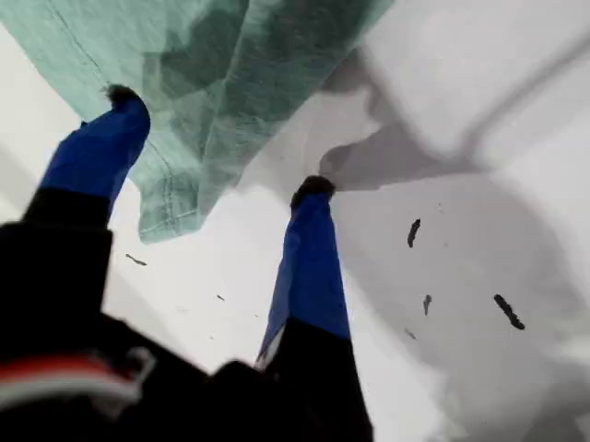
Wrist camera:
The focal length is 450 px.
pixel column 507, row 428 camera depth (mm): 186
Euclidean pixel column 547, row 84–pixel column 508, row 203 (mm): 34
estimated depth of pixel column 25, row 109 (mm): 193
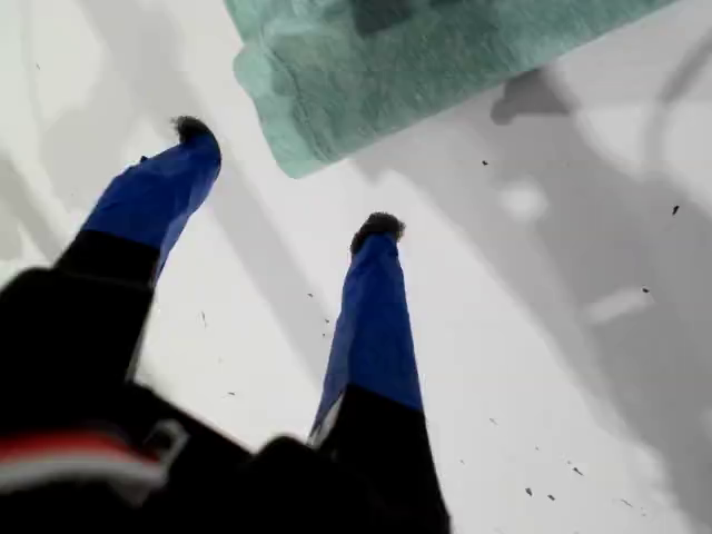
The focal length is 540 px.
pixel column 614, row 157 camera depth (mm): 149
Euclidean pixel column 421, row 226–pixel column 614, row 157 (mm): 64
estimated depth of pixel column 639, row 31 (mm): 132
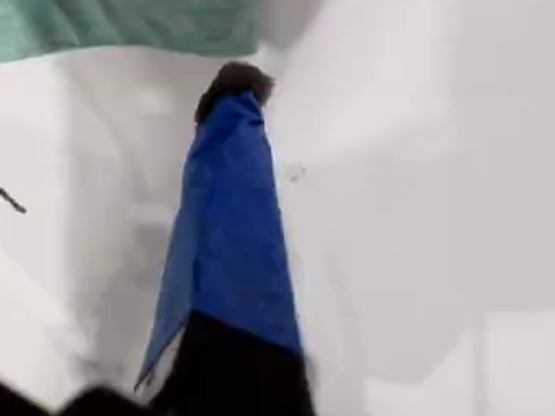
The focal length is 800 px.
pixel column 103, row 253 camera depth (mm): 279
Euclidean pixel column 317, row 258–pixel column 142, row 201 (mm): 66
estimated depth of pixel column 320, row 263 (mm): 233
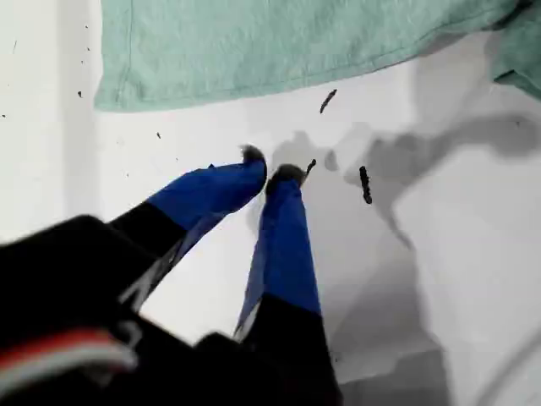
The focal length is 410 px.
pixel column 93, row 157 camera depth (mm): 259
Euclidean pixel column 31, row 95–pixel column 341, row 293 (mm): 238
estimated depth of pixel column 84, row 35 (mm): 248
